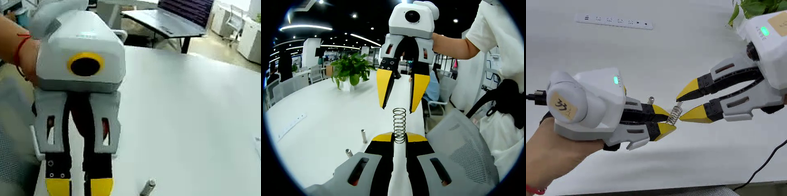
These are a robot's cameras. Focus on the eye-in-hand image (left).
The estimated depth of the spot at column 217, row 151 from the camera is 43.6 cm.
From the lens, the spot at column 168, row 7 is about 94.9 cm away.
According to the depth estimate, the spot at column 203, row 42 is 341.1 cm from the camera.
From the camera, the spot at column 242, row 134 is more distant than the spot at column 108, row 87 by 33.4 cm.
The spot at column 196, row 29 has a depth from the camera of 84.4 cm.
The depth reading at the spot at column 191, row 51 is 291.2 cm.
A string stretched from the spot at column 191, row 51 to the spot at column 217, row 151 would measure 273.4 cm.
